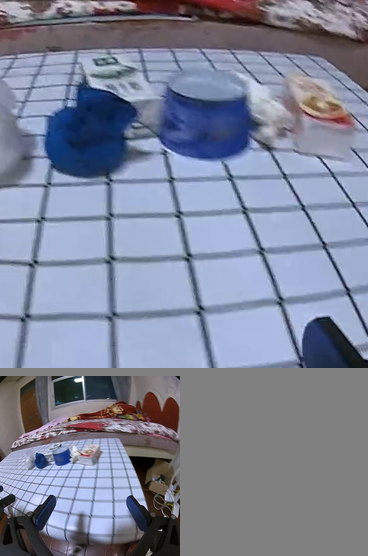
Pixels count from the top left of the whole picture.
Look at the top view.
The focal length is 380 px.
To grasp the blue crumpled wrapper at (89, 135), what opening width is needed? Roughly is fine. It's about 61 mm across.
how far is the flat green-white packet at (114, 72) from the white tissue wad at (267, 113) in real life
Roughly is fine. Around 148 mm, point to point.
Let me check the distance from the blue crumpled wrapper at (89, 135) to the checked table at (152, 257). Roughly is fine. approx 97 mm
